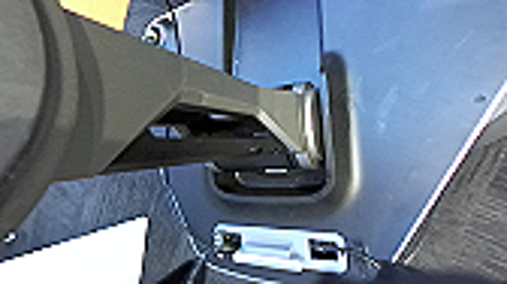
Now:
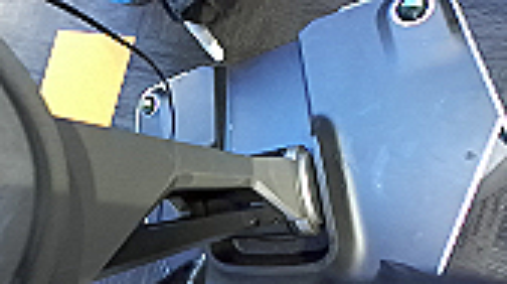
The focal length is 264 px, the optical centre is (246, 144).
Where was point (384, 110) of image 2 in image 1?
[400, 48]
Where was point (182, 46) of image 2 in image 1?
out of view
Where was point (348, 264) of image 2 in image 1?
[343, 196]
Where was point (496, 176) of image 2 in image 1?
[502, 123]
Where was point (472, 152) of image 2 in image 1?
[482, 95]
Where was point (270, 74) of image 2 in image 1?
[282, 5]
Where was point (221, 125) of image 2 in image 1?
[229, 60]
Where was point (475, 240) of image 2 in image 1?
[468, 186]
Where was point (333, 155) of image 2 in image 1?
[340, 94]
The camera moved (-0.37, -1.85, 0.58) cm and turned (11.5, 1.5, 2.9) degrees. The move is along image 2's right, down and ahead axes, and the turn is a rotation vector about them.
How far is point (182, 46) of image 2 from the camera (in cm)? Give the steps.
Match in image 1: out of view, so can't triangulate
Depth by eye ≈ 101.7 cm
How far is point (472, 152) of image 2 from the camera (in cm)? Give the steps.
Match in image 1: (482, 95)
Lens distortion: small
Without the rotation = (482, 95) rotated by (-11.5, -1.5, -2.9) degrees = (464, 138)
Shift in y = 138 - 152 = -14 px
Pixels from centre = 138 - 144 = -6 px
Depth = (focal length × move down - pixels from centre × move ahead) / shift = (264 × (-1.85) - (-6) × 0.58) / (-14) = (-488.4 - (-3.48)) / (-14) = -484.92 / (-14) = 34.6 cm
